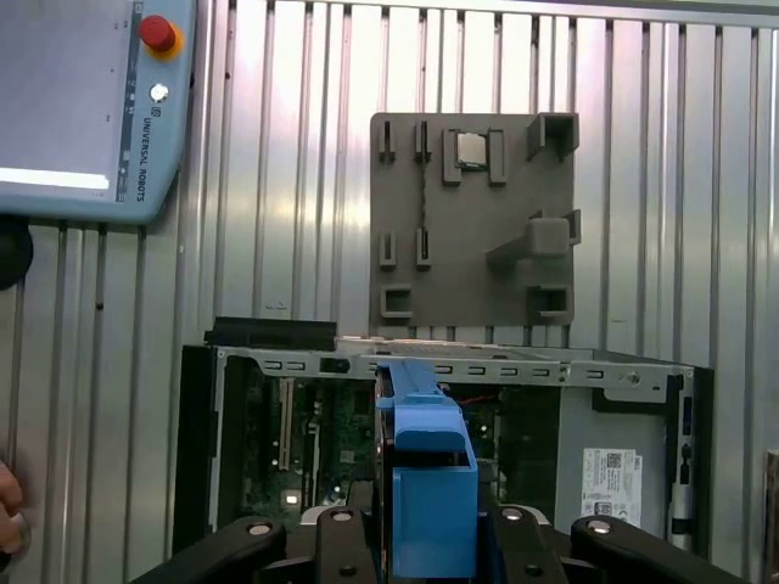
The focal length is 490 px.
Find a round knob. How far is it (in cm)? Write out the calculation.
Pixel: (155, 31)
Edge pixels: (146, 44), (168, 23)
Size in pixels = sqrt((168 - 146)^2 + (44 - 23)^2) = 30 px
Physical size ≈ 2.8 cm
Depth = focal length * physical size / size in pixels = 490 * 2.8 / 30 = 45.7 cm
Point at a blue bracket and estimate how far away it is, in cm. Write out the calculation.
Pixel: (433, 492)
Edge pixels: (393, 473), (476, 464)
Size in pixels = sqrt((476 - 393)^2 + (473 - 464)^2) = 83 px
Physical size ≈ 2.2 cm
Depth = focal length * physical size / size in pixels = 490 * 2.2 / 83 = 13.0 cm
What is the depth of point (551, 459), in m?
0.348
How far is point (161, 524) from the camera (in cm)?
48.5
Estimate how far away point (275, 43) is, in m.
0.500
